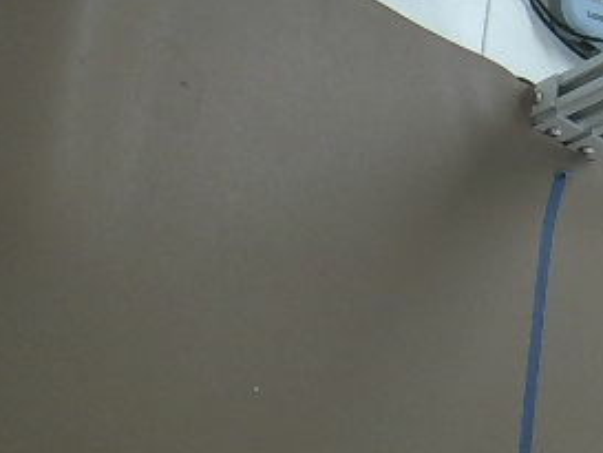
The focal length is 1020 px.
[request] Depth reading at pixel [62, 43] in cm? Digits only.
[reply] 53.7
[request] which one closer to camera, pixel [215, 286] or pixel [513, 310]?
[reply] pixel [215, 286]
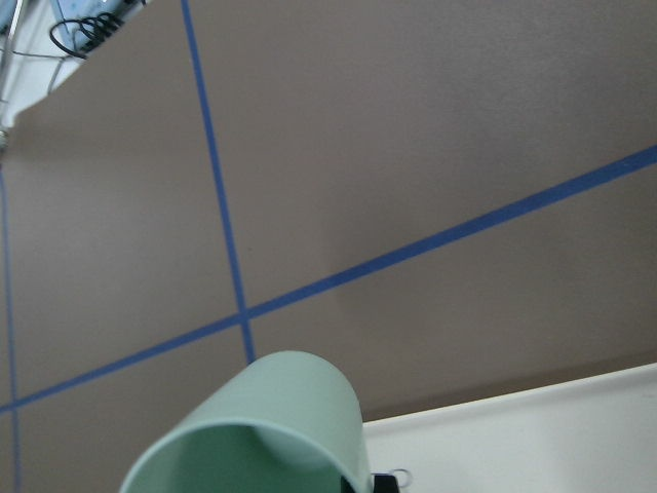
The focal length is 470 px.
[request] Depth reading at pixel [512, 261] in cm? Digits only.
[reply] 31.6
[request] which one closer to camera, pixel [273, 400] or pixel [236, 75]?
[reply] pixel [273, 400]
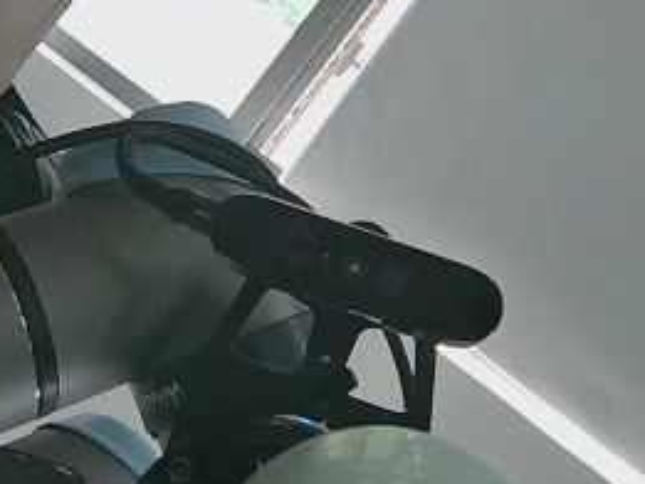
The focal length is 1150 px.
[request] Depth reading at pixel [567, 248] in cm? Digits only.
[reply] 233.2
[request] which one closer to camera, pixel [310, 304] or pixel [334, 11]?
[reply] pixel [310, 304]
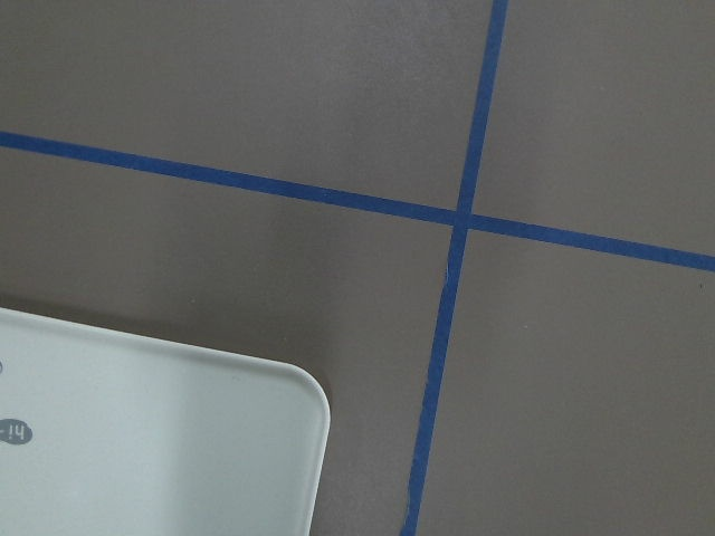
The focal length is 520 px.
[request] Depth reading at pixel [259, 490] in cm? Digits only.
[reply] 33.6
